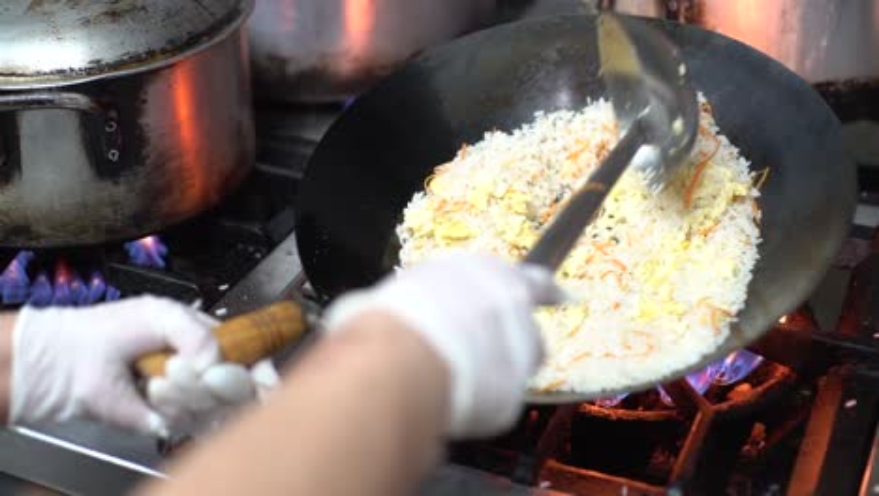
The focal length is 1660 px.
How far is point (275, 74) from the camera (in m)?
1.608
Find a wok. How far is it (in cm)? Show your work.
Location: (553, 83)
Edge pixels: (320, 147), (853, 166)
Size in pixels = √((853 − 320)² + (166 − 147)²) = 533 px
Real size ≈ 43.5 cm
Depth = focal length × real size / size in pixels = 1660 × 43.5 / 533 = 135.5 cm
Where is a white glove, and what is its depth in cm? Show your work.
Location: (104, 363)
Edge pixels: (12, 367), (239, 378)
Size in pixels = √((239 − 12)² + (378 − 367)²) = 227 px
Real size ≈ 14.0 cm
Depth = focal length × real size / size in pixels = 1660 × 14.0 / 227 = 102.4 cm
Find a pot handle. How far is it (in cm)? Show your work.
Location: (245, 337)
Edge pixels: (136, 371), (308, 318)
Size in pixels = √((308 − 136)² + (371 − 318)²) = 180 px
Real size ≈ 10.6 cm
Depth = focal length × real size / size in pixels = 1660 × 10.6 / 180 = 97.8 cm
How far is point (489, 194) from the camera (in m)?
1.339
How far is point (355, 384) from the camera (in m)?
0.821
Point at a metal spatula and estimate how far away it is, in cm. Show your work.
Location: (639, 119)
Edge pixels: (555, 269), (667, 40)
Size in pixels = √((667 − 555)² + (269 − 40)²) = 255 px
Real size ≈ 19.6 cm
Depth = focal length × real size / size in pixels = 1660 × 19.6 / 255 = 127.6 cm
